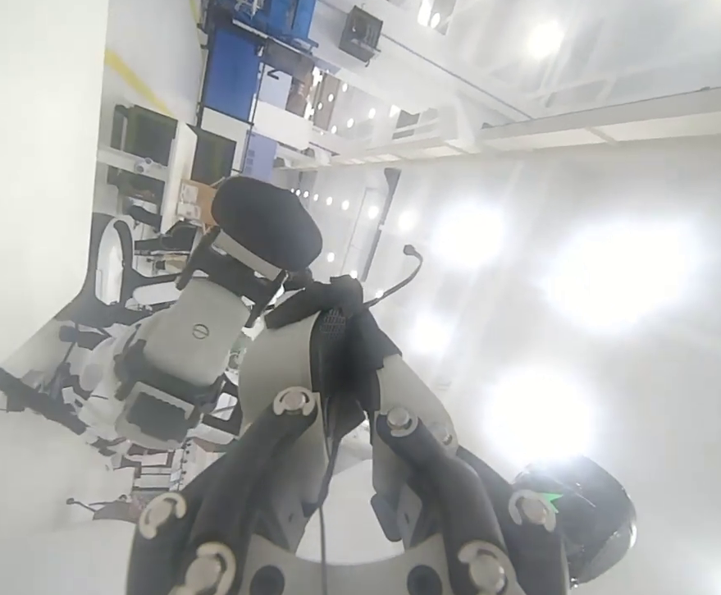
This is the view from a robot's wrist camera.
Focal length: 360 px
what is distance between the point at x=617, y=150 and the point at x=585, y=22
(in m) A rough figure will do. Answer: About 1.4 m
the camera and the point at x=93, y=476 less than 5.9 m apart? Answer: Yes
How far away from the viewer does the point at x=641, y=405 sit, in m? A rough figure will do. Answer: About 3.2 m
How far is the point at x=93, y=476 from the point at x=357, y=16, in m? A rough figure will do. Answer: About 5.9 m
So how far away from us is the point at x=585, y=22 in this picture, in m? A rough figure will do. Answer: About 4.0 m
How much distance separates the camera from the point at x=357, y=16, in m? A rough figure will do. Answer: About 4.6 m
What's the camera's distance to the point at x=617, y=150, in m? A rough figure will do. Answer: About 3.9 m
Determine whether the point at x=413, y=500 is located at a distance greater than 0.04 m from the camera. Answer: Yes
